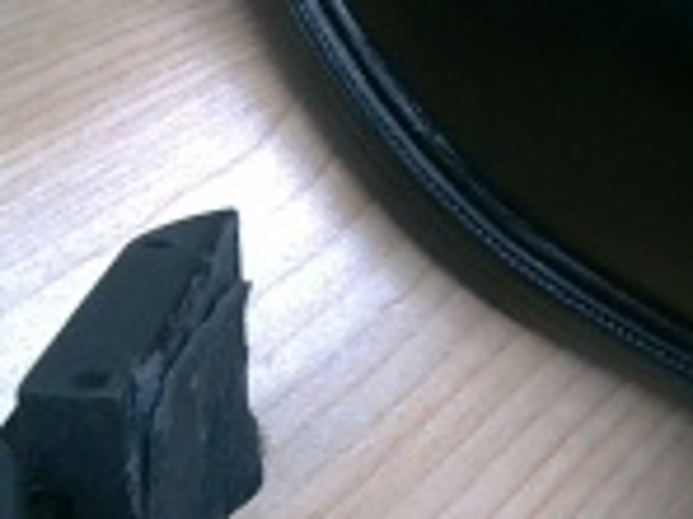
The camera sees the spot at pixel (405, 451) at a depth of 14.6 cm.
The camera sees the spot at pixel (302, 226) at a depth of 15.5 cm.
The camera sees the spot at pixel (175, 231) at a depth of 10.2 cm.
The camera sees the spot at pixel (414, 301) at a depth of 15.4 cm.
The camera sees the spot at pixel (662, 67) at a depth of 11.8 cm.
